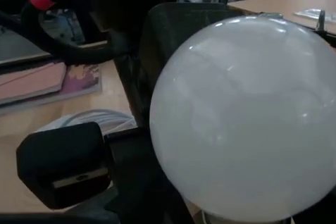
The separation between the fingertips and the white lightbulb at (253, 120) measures 5.6 cm.
